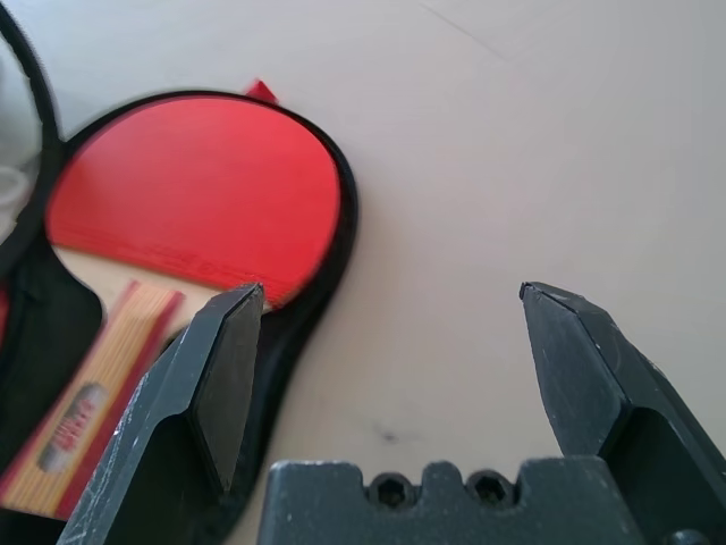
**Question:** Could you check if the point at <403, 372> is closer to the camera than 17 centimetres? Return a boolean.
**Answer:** False

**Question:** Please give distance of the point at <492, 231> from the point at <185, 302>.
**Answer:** 19.8 centimetres

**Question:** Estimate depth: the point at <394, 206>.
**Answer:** 29.7 centimetres

